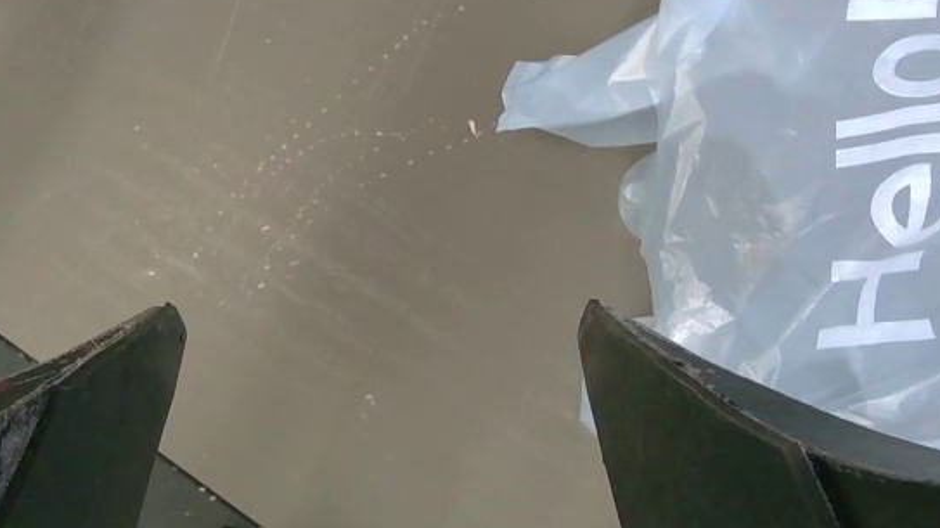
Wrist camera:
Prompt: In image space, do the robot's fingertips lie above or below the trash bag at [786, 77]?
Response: below

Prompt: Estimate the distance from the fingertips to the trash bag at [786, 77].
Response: 0.318 m

